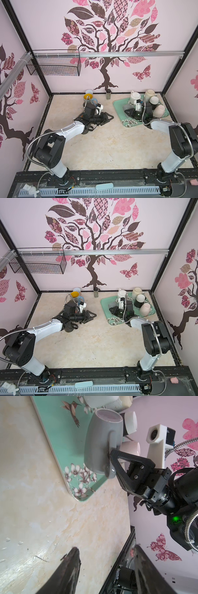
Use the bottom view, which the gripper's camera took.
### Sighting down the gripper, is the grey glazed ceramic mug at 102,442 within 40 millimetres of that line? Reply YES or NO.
NO

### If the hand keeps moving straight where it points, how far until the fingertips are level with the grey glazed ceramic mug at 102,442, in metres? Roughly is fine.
0.16 metres

